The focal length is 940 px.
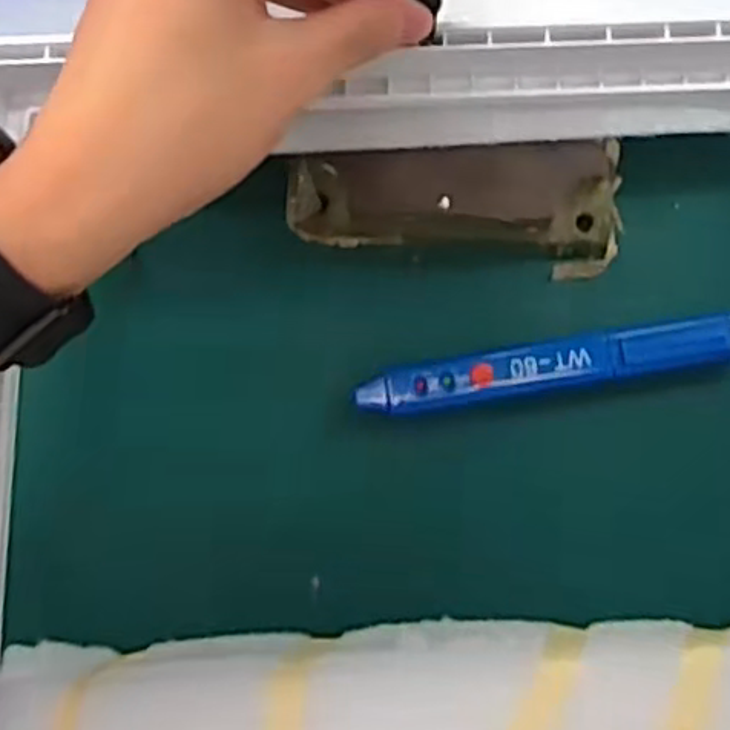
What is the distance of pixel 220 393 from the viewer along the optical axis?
0.36 metres

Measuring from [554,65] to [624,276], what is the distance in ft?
0.30

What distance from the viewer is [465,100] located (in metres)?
0.32

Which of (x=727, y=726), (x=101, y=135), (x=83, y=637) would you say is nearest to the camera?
(x=101, y=135)

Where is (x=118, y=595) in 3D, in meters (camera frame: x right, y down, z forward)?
(-0.087, 0.079, 0.357)

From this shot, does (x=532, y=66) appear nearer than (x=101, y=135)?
No

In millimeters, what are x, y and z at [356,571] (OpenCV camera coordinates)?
(-2, 72, 357)

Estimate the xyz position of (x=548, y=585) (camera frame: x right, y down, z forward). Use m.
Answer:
(0.066, 0.076, 0.346)

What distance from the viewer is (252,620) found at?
1.171 feet

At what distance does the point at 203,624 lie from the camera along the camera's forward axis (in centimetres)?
35.8

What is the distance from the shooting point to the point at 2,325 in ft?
0.79

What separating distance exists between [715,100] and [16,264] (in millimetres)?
238

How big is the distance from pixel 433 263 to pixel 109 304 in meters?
0.12

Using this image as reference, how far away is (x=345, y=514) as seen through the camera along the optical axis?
36.1cm

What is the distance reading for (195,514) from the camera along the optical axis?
0.36m

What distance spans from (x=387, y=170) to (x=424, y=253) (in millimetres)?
43

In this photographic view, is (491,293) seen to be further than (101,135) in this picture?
Yes

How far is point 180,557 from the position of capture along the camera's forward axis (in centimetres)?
36.1

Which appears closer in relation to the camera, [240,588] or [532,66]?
[532,66]

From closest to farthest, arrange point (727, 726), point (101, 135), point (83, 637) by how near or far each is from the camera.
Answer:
point (101, 135)
point (727, 726)
point (83, 637)

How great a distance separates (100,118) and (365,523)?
0.19 meters

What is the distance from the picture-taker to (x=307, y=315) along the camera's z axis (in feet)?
1.20

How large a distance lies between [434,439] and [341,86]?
13.5cm
